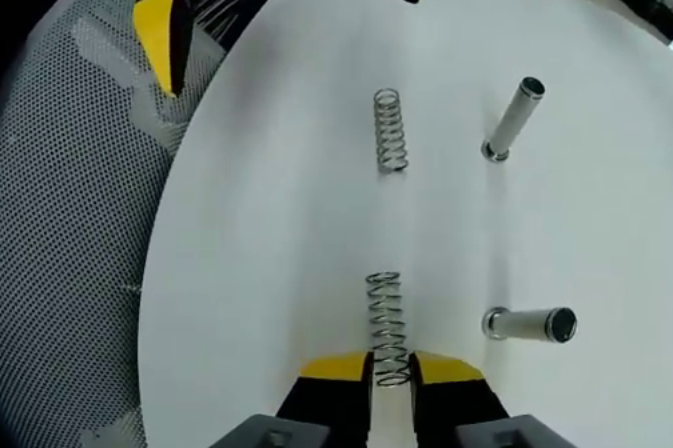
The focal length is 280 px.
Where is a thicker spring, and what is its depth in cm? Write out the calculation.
Pixel: (385, 286)
Opposite edges: (372, 330), (404, 327)
Apparent size = sqrt((404 - 372)^2 + (330 - 327)^2) = 32 px
Actual size ≈ 1.5 cm
Depth = focal length * actual size / apparent size = 280 * 1.5 / 32 = 13.1 cm
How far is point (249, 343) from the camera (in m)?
0.122
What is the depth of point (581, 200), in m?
0.150
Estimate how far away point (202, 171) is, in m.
0.154
